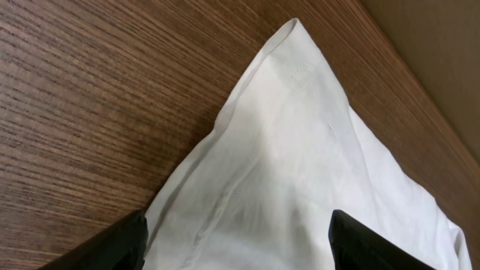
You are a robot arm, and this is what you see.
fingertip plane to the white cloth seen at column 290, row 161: 58 mm
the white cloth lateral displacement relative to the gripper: Right by 32 mm
